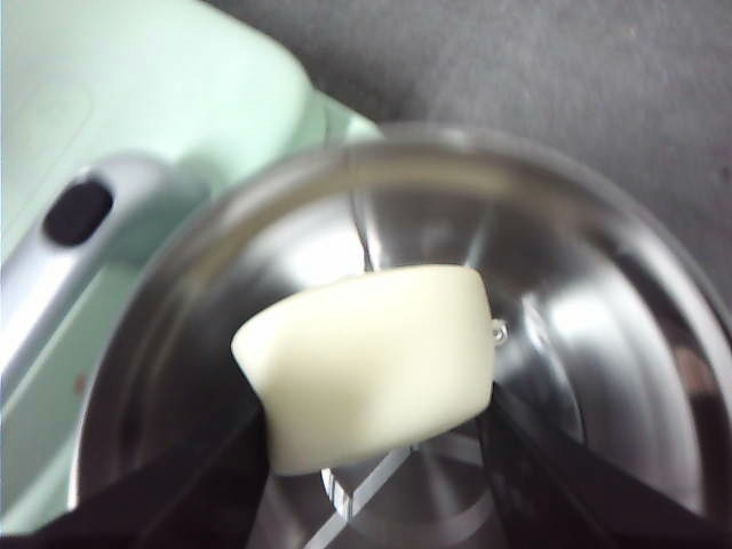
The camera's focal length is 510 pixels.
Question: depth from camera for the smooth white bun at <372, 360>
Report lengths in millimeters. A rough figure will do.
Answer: 104

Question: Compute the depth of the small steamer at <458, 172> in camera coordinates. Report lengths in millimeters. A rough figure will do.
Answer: 127

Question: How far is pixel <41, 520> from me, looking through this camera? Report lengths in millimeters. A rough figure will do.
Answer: 178

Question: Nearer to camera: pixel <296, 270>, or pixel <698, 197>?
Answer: pixel <296, 270>

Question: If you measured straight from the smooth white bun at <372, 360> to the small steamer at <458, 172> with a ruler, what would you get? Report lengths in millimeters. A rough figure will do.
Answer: 53

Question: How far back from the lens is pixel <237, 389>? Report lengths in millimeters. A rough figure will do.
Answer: 145

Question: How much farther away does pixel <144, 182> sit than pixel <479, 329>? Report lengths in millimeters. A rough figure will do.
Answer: 43

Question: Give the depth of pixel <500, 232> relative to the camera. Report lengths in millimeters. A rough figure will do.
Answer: 133

